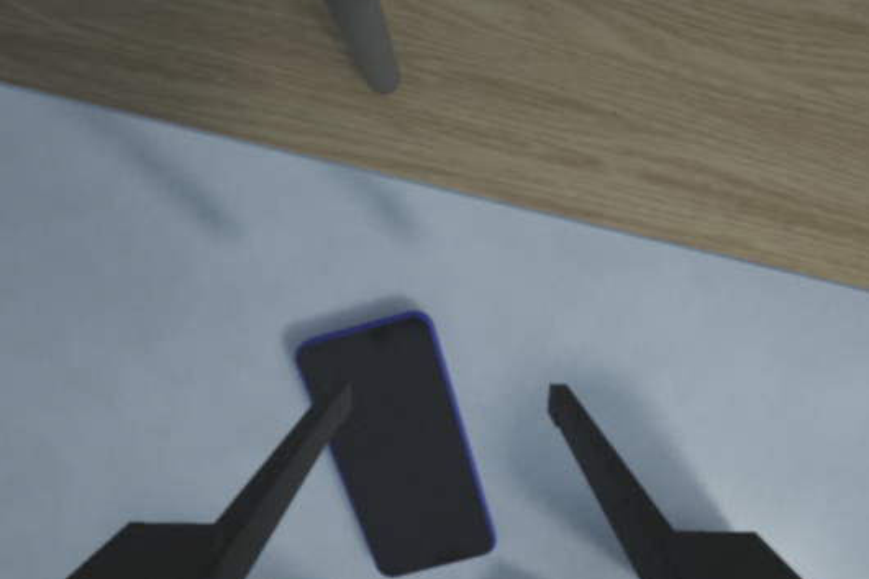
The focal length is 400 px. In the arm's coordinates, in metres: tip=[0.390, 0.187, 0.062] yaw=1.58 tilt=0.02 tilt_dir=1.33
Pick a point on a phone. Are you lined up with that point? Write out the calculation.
Phone: at (402, 443)
Going straight down, the gripper lands at: (449, 354)
Error right in the picture ≈ -0.024 m
Error up in the picture ≈ -0.049 m
Picture right, in the arm's axes = (cos(yaw), sin(yaw)) = (cos(1.58), sin(1.58)) = (-0.009, 1.000)
Picture up, in the arm's axes = (-sin(yaw), cos(yaw)) = (-1.000, -0.009)
Move = error right × picture right + error up × picture up = -0.024 × (-0.009, 1.000) + (-0.049) × (-1.000, -0.009) = (0.049, -0.024) m
New position = tip + move = (0.390, 0.187) + (0.049, -0.024) = (0.439, 0.163) m
Distance to move = √(0.049² + (-0.024)²) = 0.055 m
Lined up (within 0.02 m)? 0.055 ≥ 0.02, so no
